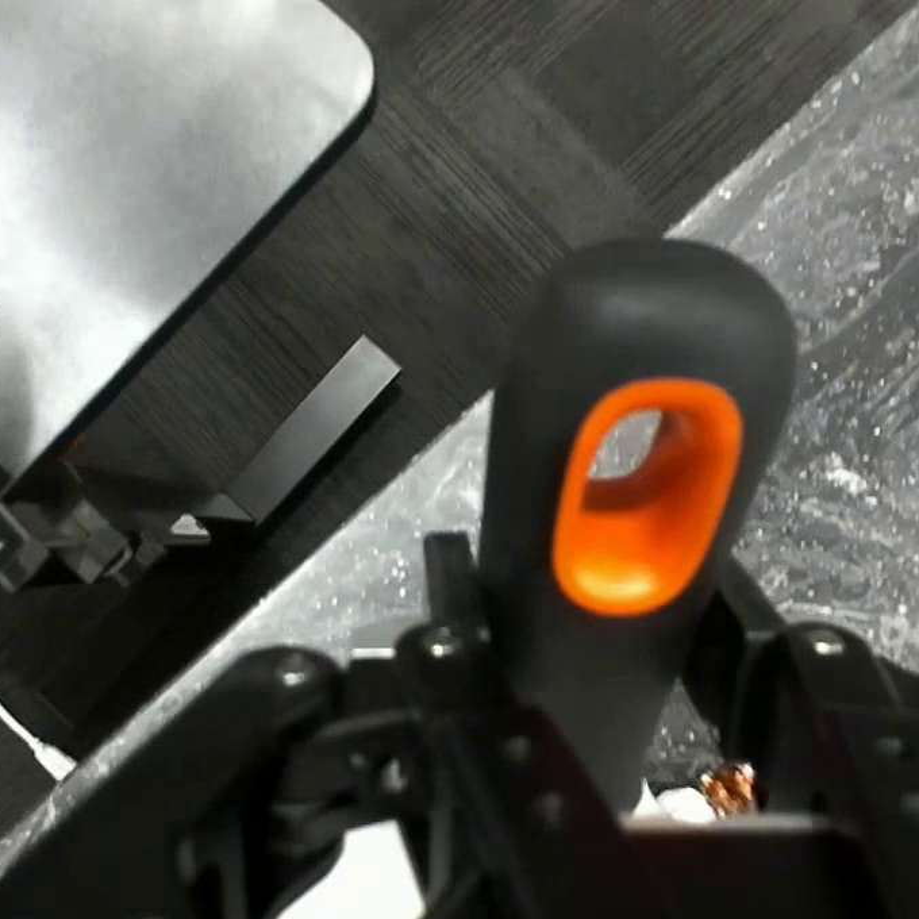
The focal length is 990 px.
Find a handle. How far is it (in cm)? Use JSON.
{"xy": [650, 306], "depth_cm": 11.2}
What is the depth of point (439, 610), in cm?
13.9
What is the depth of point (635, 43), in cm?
141.6
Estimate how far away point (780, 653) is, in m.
0.130
